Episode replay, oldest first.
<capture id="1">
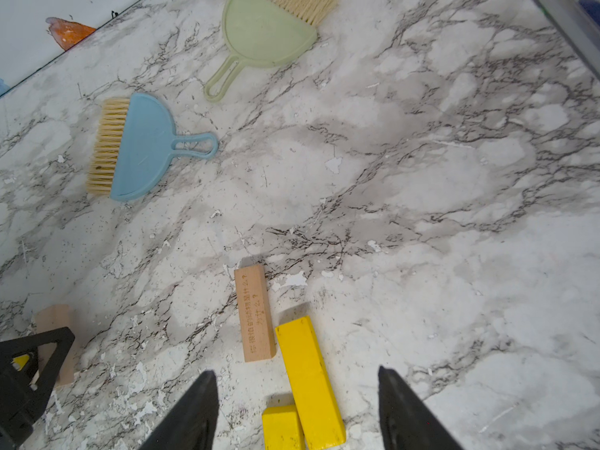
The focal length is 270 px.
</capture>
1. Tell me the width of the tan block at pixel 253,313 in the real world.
It measures about 29 mm.
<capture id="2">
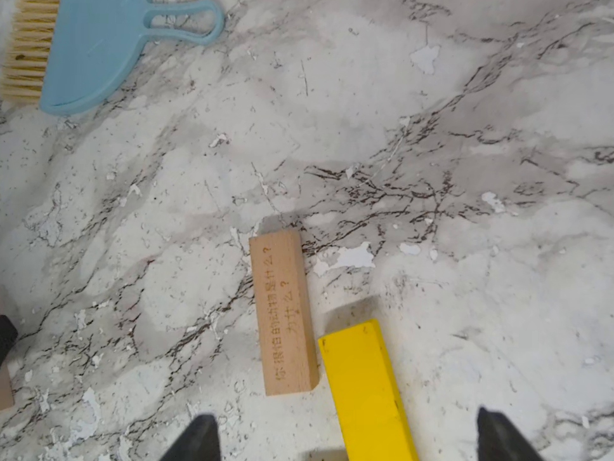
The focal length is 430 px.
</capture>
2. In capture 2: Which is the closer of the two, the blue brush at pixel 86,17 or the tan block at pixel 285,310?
It looks like the tan block is nearer.
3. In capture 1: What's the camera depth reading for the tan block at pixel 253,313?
234 mm from the camera.
